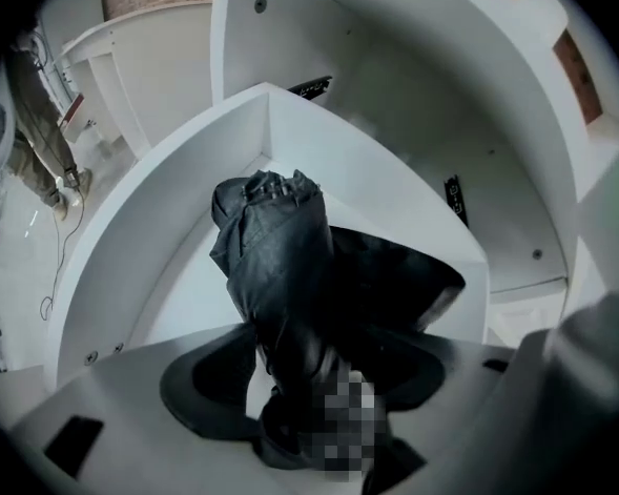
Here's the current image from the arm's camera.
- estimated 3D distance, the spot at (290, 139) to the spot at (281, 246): 13 centimetres.
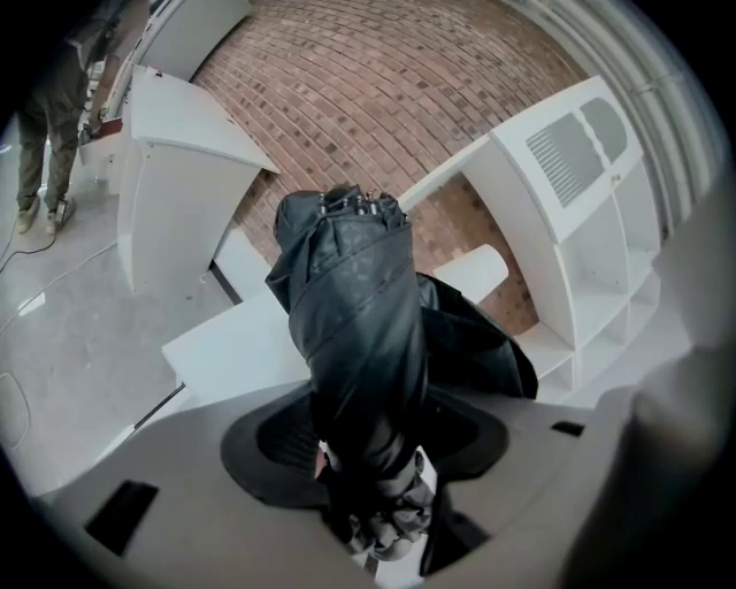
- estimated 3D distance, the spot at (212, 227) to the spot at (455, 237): 107 centimetres.
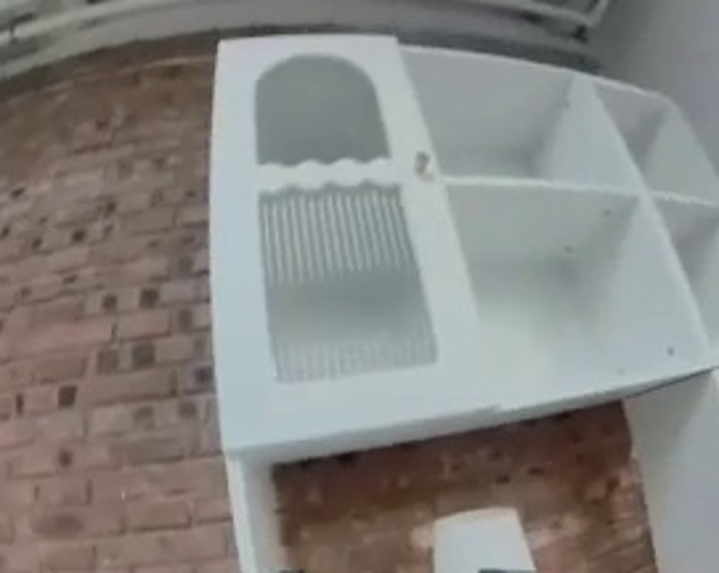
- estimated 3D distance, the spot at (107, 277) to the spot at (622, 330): 103 centimetres.
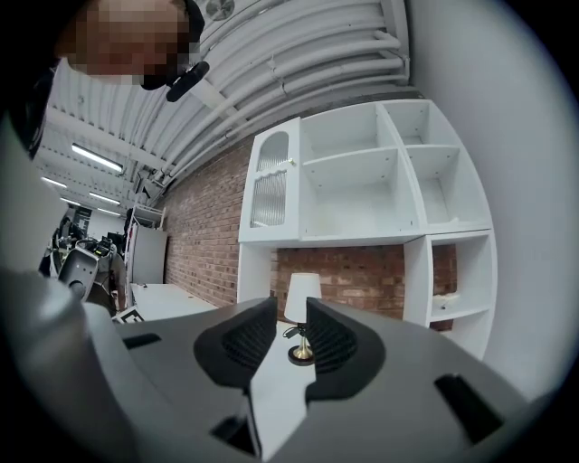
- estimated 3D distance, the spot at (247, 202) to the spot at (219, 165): 131 centimetres.
